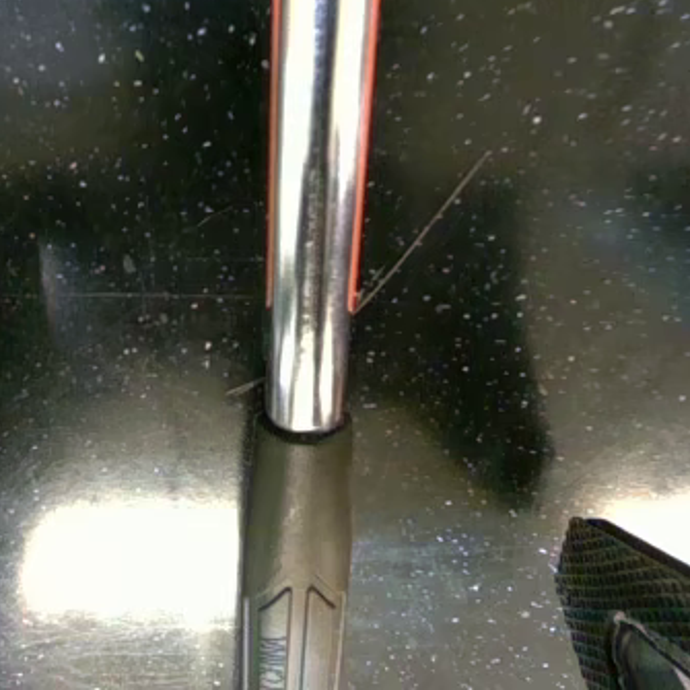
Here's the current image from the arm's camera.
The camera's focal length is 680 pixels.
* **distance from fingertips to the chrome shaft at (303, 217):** 1.9 inches
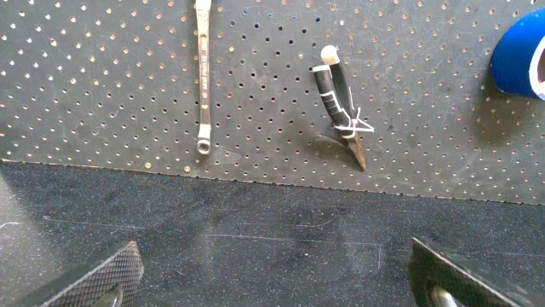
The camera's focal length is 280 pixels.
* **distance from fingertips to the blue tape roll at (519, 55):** 13.6 inches
